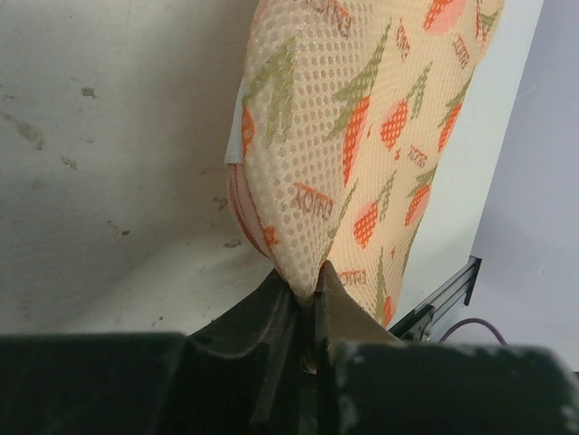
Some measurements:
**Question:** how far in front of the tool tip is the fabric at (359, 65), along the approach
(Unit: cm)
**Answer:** about 2.9 cm

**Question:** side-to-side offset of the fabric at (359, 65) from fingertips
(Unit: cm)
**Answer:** right by 1.6 cm

